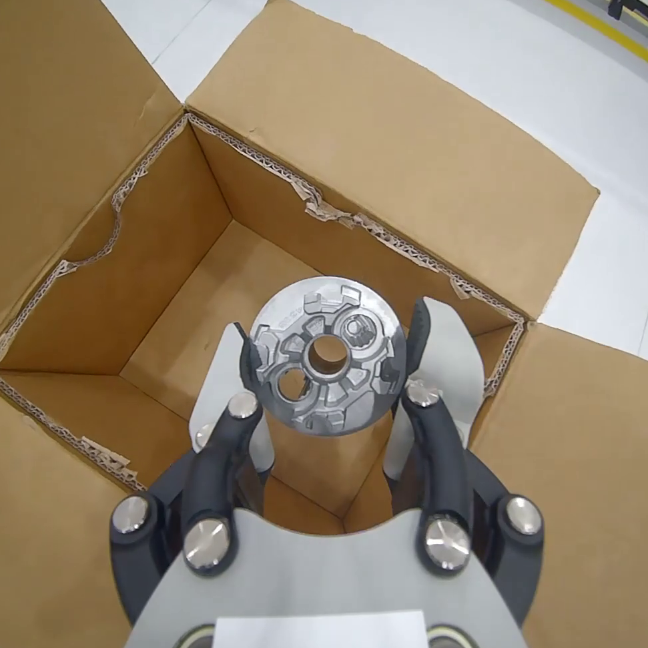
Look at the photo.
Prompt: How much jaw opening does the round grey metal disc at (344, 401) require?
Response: 0.050 metres

